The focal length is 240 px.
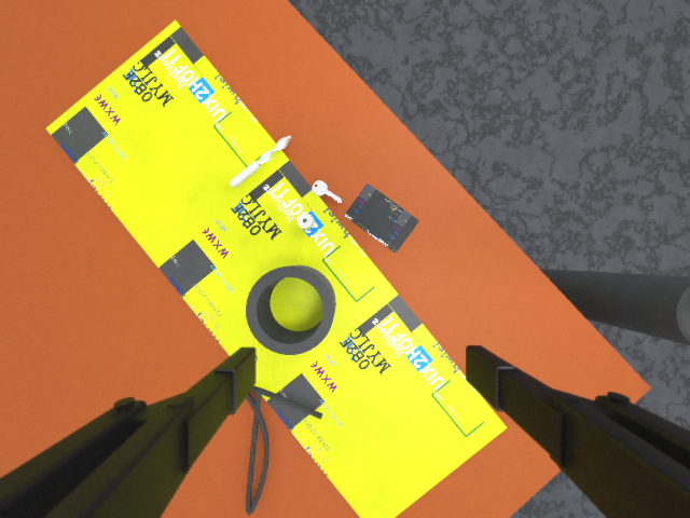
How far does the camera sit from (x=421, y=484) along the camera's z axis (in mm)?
322

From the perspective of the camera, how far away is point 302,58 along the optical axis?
325 mm

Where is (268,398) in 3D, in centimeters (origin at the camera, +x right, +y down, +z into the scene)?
(-10.2, 18.7, 32.4)

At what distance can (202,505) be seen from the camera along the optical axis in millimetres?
328

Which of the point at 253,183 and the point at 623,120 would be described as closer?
the point at 253,183

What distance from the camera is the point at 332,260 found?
32.3 centimetres

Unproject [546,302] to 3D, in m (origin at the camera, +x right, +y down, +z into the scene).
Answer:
(0.267, 0.058, 0.322)

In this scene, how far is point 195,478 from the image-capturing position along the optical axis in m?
0.33

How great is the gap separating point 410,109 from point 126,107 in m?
0.91

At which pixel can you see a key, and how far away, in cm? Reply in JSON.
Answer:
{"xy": [323, 190], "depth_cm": 31.9}

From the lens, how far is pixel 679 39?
937 millimetres

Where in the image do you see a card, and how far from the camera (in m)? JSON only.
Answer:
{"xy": [381, 218], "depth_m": 0.323}

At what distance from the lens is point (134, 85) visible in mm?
325

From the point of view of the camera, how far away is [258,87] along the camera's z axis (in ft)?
1.07

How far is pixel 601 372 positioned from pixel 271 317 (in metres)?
0.44

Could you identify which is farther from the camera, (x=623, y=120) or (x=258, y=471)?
(x=623, y=120)

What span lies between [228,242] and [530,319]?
0.42 m

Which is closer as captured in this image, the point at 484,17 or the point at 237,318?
the point at 237,318

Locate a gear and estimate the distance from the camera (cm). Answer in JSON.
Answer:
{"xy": [303, 220], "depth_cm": 31.3}

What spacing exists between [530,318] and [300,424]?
0.34 m
